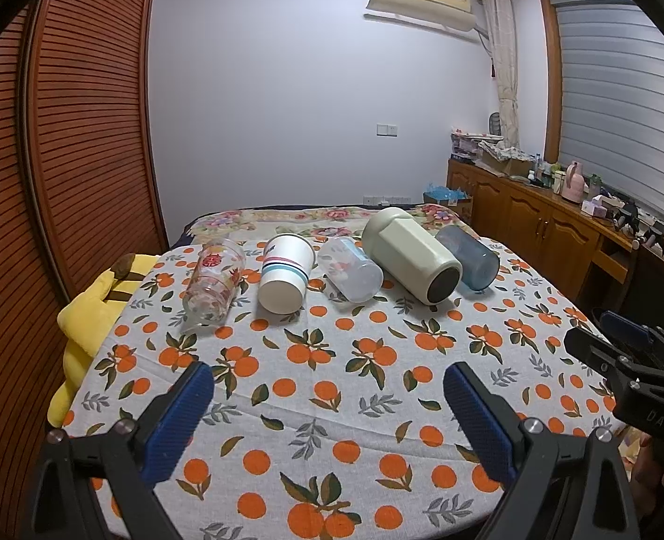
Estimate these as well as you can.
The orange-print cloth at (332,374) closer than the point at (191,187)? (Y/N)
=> Y
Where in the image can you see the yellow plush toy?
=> (94,309)
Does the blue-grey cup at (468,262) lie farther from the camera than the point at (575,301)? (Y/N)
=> N
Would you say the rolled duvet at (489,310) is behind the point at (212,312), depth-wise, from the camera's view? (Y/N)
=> This photo doesn't show any rolled duvet.
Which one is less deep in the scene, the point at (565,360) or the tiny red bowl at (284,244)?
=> This photo doesn't show any tiny red bowl.
